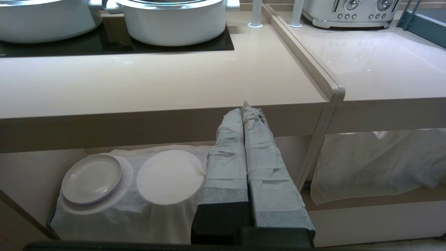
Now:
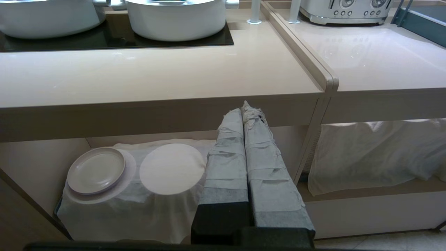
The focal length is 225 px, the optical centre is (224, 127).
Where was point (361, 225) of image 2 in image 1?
[365, 233]
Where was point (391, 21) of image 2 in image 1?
[397, 25]
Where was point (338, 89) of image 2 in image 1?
[344, 98]
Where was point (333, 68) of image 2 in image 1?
[337, 74]
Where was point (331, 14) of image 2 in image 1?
[334, 18]
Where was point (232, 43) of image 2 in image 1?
[232, 48]
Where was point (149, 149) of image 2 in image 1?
[147, 156]
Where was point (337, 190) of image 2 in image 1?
[341, 198]
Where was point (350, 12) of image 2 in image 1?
[355, 16]
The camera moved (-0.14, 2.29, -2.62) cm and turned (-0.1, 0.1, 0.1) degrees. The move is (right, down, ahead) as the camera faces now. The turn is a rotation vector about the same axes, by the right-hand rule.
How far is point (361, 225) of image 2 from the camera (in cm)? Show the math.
Match in image 1: (365, 233)
Lens distortion: small
Without the rotation = (365, 233) rotated by (0.1, -0.1, -0.1) degrees = (365, 232)
Shift in y = 232 - 225 = 7 px, too small to triangulate
Depth: about 104.4 cm
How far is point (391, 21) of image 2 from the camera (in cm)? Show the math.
Match in image 1: (397, 25)
Lens distortion: small
Without the rotation = (397, 25) rotated by (0.1, -0.1, -0.1) degrees = (396, 24)
Shift in x = 396 - 391 = 5 px, too small to triangulate
Depth: about 84.5 cm
